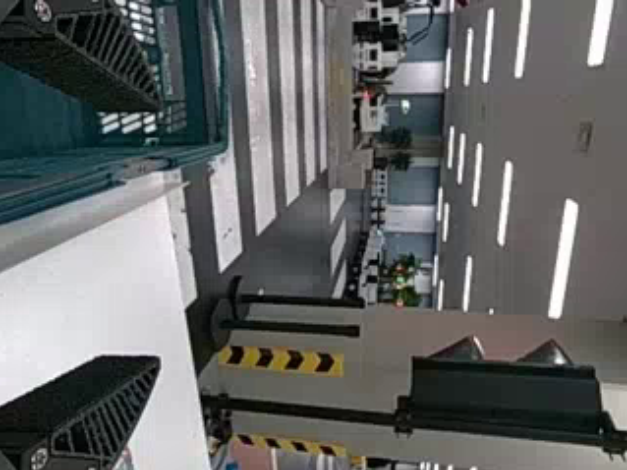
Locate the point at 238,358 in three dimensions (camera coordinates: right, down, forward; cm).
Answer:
(-46.7, 77.7, 267.8)

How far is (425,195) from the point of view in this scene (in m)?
13.779

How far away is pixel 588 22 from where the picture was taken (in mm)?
3646

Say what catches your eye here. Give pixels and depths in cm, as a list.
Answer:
- crate (89,177): 25.9 cm

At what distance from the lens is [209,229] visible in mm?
2513

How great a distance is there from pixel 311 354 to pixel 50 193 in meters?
2.482

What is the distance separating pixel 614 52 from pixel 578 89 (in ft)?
2.117

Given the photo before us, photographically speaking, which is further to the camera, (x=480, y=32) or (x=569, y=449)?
(x=480, y=32)

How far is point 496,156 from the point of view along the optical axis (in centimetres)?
684.8

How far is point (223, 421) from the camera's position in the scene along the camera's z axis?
2.640 m

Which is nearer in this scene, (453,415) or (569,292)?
(453,415)

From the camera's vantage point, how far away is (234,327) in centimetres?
261.6

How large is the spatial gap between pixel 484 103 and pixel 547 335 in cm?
623.0

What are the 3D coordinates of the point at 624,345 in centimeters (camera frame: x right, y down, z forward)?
(193.0, 68.6, 259.6)

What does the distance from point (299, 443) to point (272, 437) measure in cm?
18.4

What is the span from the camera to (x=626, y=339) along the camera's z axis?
265.9cm

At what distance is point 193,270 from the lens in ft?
7.704

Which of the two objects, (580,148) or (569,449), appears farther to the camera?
(580,148)
